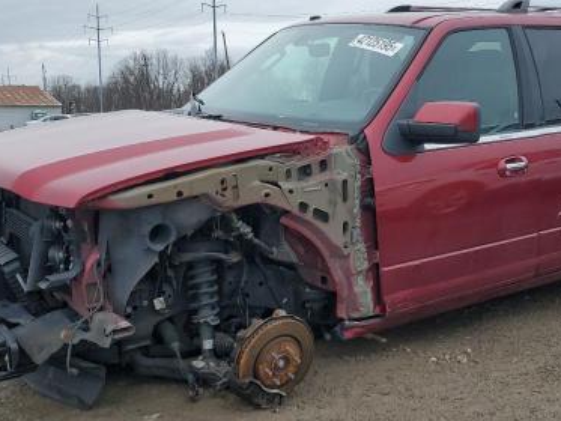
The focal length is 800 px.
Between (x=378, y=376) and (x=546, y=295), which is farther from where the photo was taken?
(x=546, y=295)

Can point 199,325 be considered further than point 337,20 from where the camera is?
No

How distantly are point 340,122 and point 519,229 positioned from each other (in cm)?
130

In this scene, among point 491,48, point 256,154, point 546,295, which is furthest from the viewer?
point 546,295

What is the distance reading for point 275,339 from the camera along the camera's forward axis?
3737 mm

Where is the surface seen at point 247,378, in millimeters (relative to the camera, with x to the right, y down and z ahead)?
(-150, 768, 3686)

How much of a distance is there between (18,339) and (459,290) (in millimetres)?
2301

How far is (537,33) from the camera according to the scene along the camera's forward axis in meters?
4.86

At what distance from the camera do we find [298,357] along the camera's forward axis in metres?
3.85

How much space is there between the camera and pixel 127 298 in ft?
11.6

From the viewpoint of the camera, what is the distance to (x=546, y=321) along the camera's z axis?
16.7 feet

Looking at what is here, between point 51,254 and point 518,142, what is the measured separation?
2.59 meters

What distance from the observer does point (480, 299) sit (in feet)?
15.3

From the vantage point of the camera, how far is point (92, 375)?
3890 mm

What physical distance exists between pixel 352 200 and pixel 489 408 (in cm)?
121

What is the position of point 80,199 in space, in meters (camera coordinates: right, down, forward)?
(-0.77, -0.04, 3.20)

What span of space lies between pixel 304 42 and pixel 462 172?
4.67ft

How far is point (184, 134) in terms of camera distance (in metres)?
3.94

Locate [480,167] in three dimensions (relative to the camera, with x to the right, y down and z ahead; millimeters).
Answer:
(1092, -235, 4317)

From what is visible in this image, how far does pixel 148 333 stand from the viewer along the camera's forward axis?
3.79 m

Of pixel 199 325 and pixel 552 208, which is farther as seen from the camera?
pixel 552 208

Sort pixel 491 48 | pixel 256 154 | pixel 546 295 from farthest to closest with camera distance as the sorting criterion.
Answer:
pixel 546 295 > pixel 491 48 > pixel 256 154

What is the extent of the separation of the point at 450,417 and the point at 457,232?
1061 millimetres
